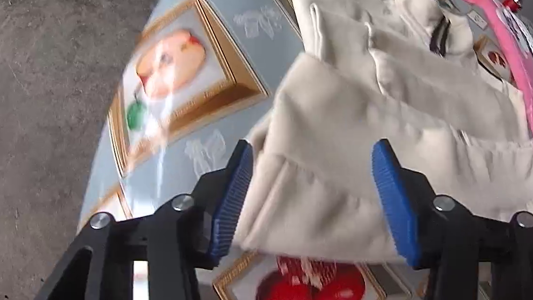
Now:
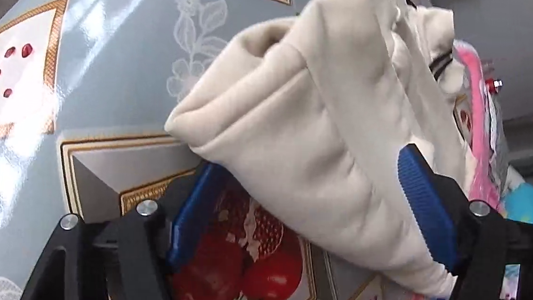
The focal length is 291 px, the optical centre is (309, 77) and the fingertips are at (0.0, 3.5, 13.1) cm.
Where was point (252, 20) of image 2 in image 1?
[244, 133]
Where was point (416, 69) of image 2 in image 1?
[411, 64]
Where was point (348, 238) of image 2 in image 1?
[380, 251]
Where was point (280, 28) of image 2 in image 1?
[262, 131]
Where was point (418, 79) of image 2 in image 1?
[418, 70]
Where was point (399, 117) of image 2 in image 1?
[401, 126]
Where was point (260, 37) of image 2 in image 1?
[252, 147]
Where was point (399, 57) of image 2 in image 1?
[384, 72]
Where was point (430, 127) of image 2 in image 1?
[451, 101]
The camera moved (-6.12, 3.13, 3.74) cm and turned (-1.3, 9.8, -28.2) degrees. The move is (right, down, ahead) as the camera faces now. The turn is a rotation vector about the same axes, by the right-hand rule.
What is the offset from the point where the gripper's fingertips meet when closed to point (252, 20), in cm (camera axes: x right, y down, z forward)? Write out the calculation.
In image 1: (244, 133)
Lens distortion: small
Without the rotation = (244, 133) rotated by (1.3, -9.8, 28.2) degrees = (173, 78)
Parallax in x = 173 - 252 = -79 px
Pixels from centre = 173 - 309 = -136 px
Depth = (focal length * move right - pixels from centre * move ahead) / parallax = (291 * (-6.12) - (-136) * 3.74) / (-79) = (-1780.92 - (-508.64)) / (-79) = -1272.28 / (-79) = 16.1 cm
Right of the camera = (x - centre x) * depth / focal length = (252 - 309) * 16.1 / 291 = -3.2 cm
Down from the camera = (y - centre y) * depth / focal length = (20 - 77) * 16.1 / 291 = -3.2 cm
Offset = (right, down, depth) - fingertips = (-3.2, -3.2, 16.1) - (0.0, 3.5, 13.1) = (-3.2, -6.7, 3.0) cm
Is that point where the fingertips would close? no
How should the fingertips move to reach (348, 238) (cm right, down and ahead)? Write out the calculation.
In image 1: (380, 251)
Lens distortion: too large to triangulate
Depth ~ 13.7 cm
Right of the camera ~ 2.1 cm
Down from the camera ~ 8.6 cm
Offset = (right, down, depth) - fingertips = (2.1, 8.6, 13.7) - (0.0, 3.5, 13.1) = (2.1, 5.1, 0.6) cm
Is that point where the fingertips would close? no
